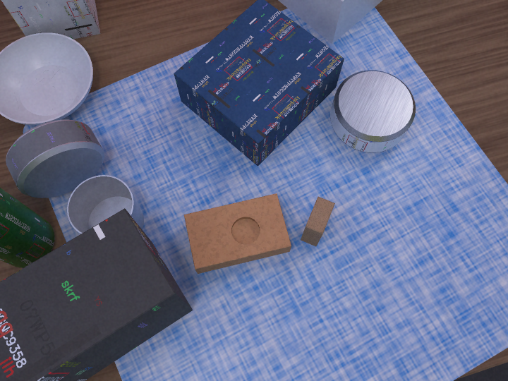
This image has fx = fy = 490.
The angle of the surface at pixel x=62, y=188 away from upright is 0°.
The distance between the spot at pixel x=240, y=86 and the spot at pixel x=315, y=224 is 15.7 cm.
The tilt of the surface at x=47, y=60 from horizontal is 36°.
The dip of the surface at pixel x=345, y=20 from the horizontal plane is 90°.
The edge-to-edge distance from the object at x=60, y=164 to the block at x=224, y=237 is 9.9 cm.
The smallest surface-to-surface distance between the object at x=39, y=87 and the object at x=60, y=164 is 3.3 cm.
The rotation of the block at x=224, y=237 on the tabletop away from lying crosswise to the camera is 14°.
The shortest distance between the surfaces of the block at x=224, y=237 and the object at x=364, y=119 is 9.8 cm.
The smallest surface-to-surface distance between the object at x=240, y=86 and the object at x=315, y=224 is 7.5 cm.
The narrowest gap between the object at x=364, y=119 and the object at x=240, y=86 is 0.9 cm.
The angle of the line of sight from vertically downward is 20°.
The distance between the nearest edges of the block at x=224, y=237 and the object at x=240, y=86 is 4.2 cm.
